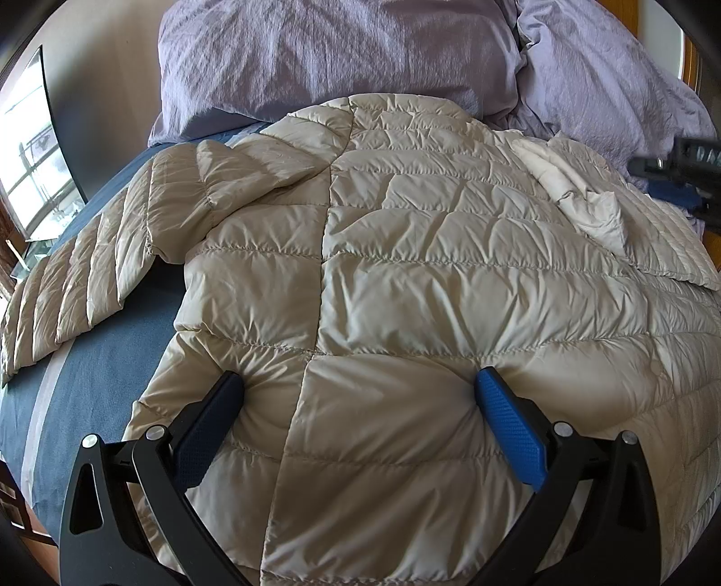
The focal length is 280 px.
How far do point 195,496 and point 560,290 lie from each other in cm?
17.5

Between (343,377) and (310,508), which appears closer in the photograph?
(310,508)

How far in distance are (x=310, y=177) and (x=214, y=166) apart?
0.248 feet

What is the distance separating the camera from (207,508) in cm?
6.1

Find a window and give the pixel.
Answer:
(27,158)

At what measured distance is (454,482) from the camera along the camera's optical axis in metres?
0.07

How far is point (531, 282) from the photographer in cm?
11.2

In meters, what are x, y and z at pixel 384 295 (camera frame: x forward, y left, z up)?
(0.112, -0.010, 0.000)

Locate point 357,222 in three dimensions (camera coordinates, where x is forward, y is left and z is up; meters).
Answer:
(0.143, 0.001, 0.038)

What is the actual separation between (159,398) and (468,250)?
14.9 cm

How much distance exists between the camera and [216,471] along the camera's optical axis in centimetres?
7.0

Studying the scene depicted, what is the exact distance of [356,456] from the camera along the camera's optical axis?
7.5cm

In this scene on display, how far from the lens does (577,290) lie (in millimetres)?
109

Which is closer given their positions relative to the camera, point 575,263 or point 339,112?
point 575,263

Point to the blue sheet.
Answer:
(90, 383)

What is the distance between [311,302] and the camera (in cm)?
11.2

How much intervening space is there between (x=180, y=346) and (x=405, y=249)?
10.8 centimetres

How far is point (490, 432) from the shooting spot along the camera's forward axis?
8.0 cm

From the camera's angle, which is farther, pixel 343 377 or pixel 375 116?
pixel 375 116
